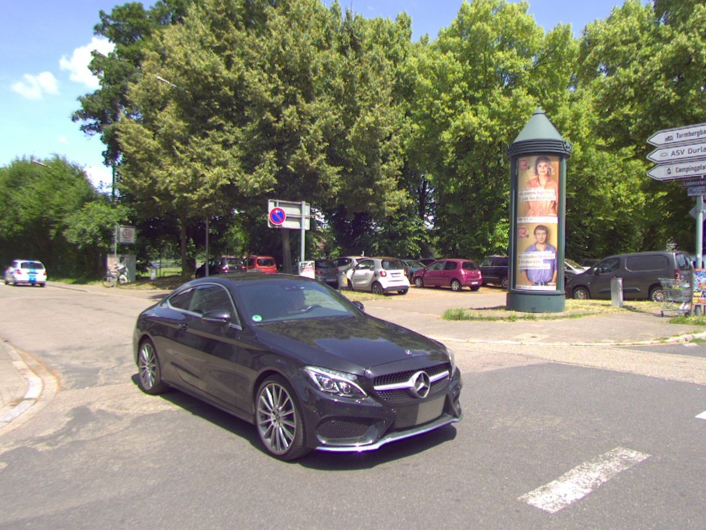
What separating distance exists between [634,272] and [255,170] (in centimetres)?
1392

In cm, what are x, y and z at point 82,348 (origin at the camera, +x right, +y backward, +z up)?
(-475, -930, -140)

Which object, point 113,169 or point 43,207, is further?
point 43,207

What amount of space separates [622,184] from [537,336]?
3319 cm

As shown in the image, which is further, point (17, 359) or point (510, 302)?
point (510, 302)

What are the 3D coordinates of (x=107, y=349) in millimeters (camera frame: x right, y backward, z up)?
(-4250, -9193, -1412)

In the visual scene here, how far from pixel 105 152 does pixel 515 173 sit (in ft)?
94.6

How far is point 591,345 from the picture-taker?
10.3 meters

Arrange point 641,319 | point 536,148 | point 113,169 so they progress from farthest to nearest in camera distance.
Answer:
point 113,169, point 536,148, point 641,319

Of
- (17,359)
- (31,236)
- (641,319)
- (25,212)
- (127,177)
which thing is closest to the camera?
(17,359)

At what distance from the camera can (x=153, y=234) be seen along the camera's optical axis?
36.7 meters

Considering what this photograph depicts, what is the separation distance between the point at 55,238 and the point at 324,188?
2985 centimetres

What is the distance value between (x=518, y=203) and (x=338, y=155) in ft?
37.0

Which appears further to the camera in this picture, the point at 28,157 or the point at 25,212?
the point at 28,157

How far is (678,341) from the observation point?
10.6 metres

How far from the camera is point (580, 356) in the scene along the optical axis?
8780mm

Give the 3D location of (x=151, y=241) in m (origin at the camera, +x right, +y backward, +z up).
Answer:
(-15.50, -40.76, 1.77)

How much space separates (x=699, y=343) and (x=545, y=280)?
4127mm

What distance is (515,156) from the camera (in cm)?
1417

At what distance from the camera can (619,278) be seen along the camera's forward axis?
15.3m

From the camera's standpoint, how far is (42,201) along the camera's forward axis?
41690 mm

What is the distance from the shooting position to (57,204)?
37.4 metres

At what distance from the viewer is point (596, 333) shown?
1118 centimetres
